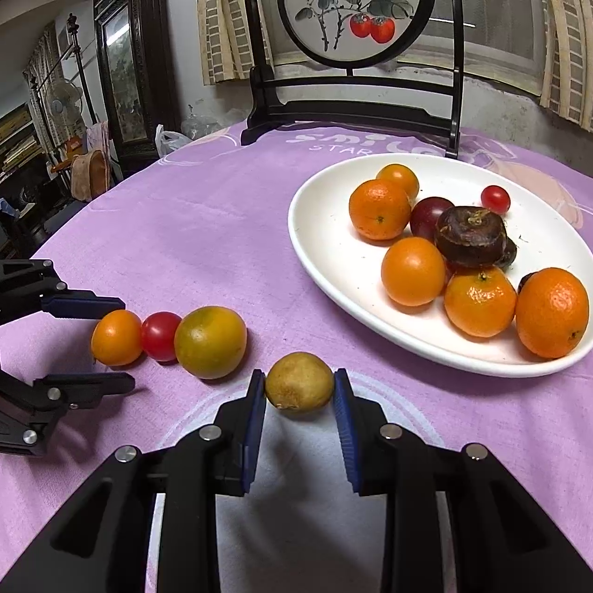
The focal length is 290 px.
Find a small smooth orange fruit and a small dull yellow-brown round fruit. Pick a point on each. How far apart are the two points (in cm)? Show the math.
Small smooth orange fruit: at (117, 338), depth ≈ 14.4 cm
Small dull yellow-brown round fruit: at (298, 381), depth ≈ 11.0 cm
Gap in the image plane ≈ 10.8 cm
Depth gap = 14.4 - 11.0 = 3.4 cm
Straight-line distance = √(gap in the image plane² + depth gap²) = √(10.8² + 3.4²) = 11.3 cm
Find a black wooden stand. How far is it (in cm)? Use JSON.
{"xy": [351, 112], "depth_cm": 38.9}
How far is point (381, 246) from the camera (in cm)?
20.0
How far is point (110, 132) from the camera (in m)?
1.272
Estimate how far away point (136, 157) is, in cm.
132.7
